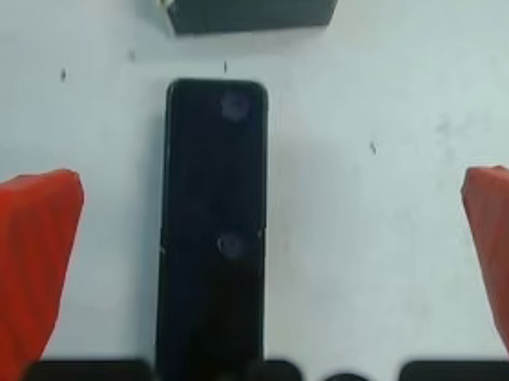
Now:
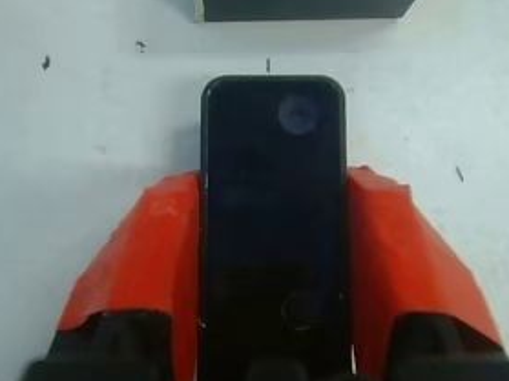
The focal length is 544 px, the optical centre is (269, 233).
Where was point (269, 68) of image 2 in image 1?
[225, 69]
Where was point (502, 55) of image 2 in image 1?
[408, 52]
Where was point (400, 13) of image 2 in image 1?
[322, 23]
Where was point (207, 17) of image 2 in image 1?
[178, 34]
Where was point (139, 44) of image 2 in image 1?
[130, 55]
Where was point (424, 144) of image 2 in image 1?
[344, 123]
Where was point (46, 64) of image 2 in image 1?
[63, 74]
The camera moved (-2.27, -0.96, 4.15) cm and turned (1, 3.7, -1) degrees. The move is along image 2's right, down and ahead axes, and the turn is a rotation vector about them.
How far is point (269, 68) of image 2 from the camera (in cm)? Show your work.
In image 1: (225, 69)
Lens distortion: small
Without the rotation = (225, 69) rotated by (-1, -3.7, 1) degrees = (193, 77)
Shift in x = 193 - 269 = -76 px
Pixels from centre = 193 - 269 = -76 px
Depth = (focal length × move right - pixels from centre × move ahead) / shift = (544 × (-2.27) - (-76) × 4.15) / (-76) = (-1234.88 - (-315.4)) / (-76) = -919.48 / (-76) = 12.1 cm
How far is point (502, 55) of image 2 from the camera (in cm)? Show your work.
In image 1: (408, 52)
Lens distortion: small
Without the rotation = (408, 52) rotated by (-1, -3.7, 1) degrees = (373, 67)
Shift in x = 373 - 502 = -129 px
Pixels from centre = 373 - 269 = 104 px
Depth = (focal length × move right - pixels from centre × move ahead) / shift = (544 × (-2.27) - 104 × 4.15) / (-129) = (-1234.88 - 431.6) / (-129) = -1666.48 / (-129) = 12.9 cm
